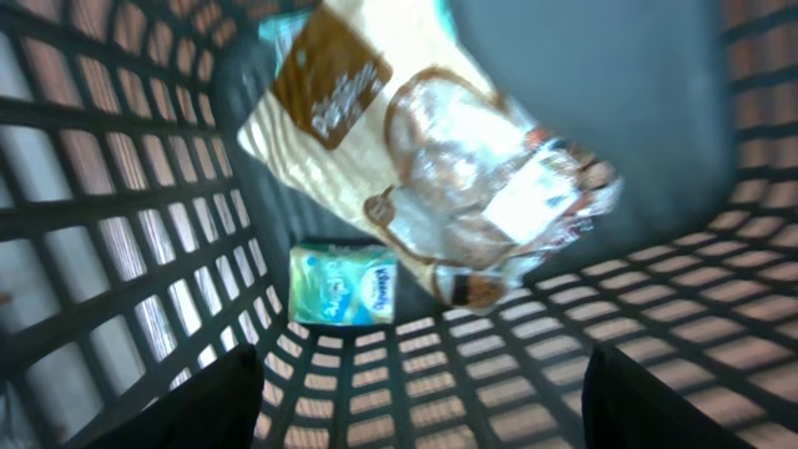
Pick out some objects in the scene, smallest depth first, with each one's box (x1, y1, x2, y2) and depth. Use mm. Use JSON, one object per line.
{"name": "black plastic basket", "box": [0, 0, 798, 448], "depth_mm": 172}
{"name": "beige snack bag", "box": [238, 0, 621, 308], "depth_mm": 251}

